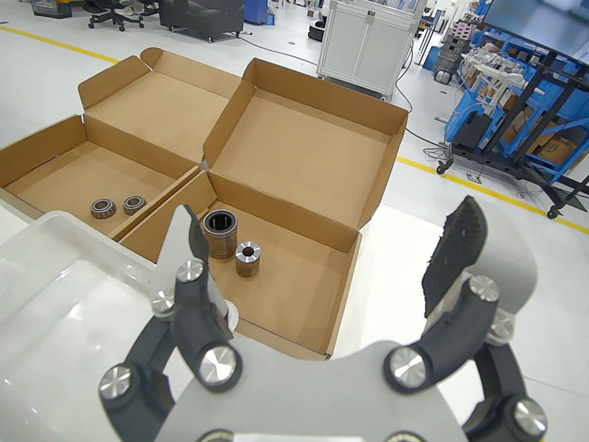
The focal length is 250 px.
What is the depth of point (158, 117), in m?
0.544
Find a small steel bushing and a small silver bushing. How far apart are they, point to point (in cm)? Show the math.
Small steel bushing: at (103, 208), depth ~ 42.9 cm
Small silver bushing: at (218, 223), depth ~ 41.7 cm
Offset across the image ~ 21.1 cm
Depth offset = 42.9 - 41.7 = 1.2 cm
Total distance = sqrt(offset across the image**2 + depth offset**2) = sqrt(21.1**2 + 1.2**2) = 21.1 cm
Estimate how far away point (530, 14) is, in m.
1.411
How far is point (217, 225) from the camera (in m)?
0.416
